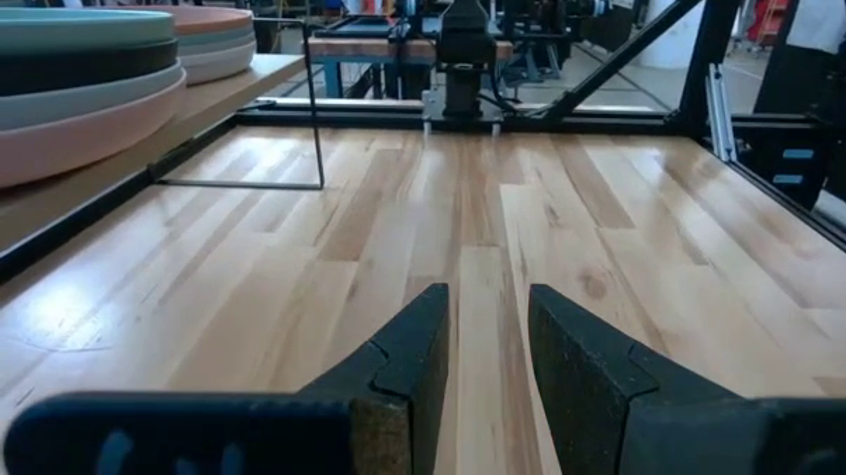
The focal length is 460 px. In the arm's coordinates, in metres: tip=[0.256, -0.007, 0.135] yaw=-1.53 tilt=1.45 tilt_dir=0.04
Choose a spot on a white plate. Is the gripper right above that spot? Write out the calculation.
White plate: at (35, 108)
Going straight down, the gripper lands: below the image
Gap right in the image ~ -0.153 m
Gap up in the image ~ 0.067 m
Image right, in the arm's axes = (cos(yaw), sin(yaw)) = (cos(-1.53), sin(-1.53)) = (0.041, -0.999)
Image up, in the arm's axes = (-sin(yaw), cos(yaw)) = (0.999, 0.041)
Move = gap right * image right + gap up * image up = -0.153 * (0.041, -0.999) + 0.067 * (0.999, 0.041) = (0.061, 0.156) m
New position = tip + move = (0.256, -0.007) + (0.061, 0.156) = (0.317, 0.149) m
Length of the move = sqrt(0.061**2 + 0.156**2) = 0.168 m
Lined up (within 0.02 m)? 0.168 >= 0.02, so no
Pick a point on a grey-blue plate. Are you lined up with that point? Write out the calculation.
Grey-blue plate: at (38, 30)
Going straight down, the gripper lands: below the image
Gap right in the image ~ -0.151 m
Gap up in the image ~ 0.078 m
Image right, in the arm's axes = (cos(yaw), sin(yaw)) = (cos(-1.53), sin(-1.53)) = (0.041, -0.999)
Image up, in the arm's axes = (-sin(yaw), cos(yaw)) = (0.999, 0.041)
Move = gap right * image right + gap up * image up = -0.151 * (0.041, -0.999) + 0.078 * (0.999, 0.041) = (0.072, 0.154) m
New position = tip + move = (0.256, -0.007) + (0.072, 0.154) = (0.328, 0.147) m
Length of the move = sqrt(0.072**2 + 0.154**2) = 0.170 m
Lined up (within 0.02 m)? 0.170 >= 0.02, so no
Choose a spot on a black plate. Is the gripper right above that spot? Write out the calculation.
Black plate: at (45, 72)
Going straight down, the gripper lands: below the image
Gap right in the image ~ -0.151 m
Gap up in the image ~ 0.074 m
Image right, in the arm's axes = (cos(yaw), sin(yaw)) = (cos(-1.53), sin(-1.53)) = (0.041, -0.999)
Image up, in the arm's axes = (-sin(yaw), cos(yaw)) = (0.999, 0.041)
Move = gap right * image right + gap up * image up = -0.151 * (0.041, -0.999) + 0.074 * (0.999, 0.041) = (0.068, 0.154) m
New position = tip + move = (0.256, -0.007) + (0.068, 0.154) = (0.324, 0.147) m
Length of the move = sqrt(0.068**2 + 0.154**2) = 0.168 m
Lined up (within 0.02 m)? 0.168 >= 0.02, so no
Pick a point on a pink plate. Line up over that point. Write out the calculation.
Pink plate: at (48, 149)
Going straight down, the gripper lands: below the image
Gap right in the image ~ -0.157 m
Gap up in the image ~ 0.069 m
Image right, in the arm's axes = (cos(yaw), sin(yaw)) = (cos(-1.53), sin(-1.53)) = (0.041, -0.999)
Image up, in the arm's axes = (-sin(yaw), cos(yaw)) = (0.999, 0.041)
Move = gap right * image right + gap up * image up = -0.157 * (0.041, -0.999) + 0.069 * (0.999, 0.041) = (0.062, 0.160) m
New position = tip + move = (0.256, -0.007) + (0.062, 0.160) = (0.318, 0.153) m
Length of the move = sqrt(0.062**2 + 0.160**2) = 0.172 m
Lined up already (within 0.02 m)? 0.172 >= 0.02, so no
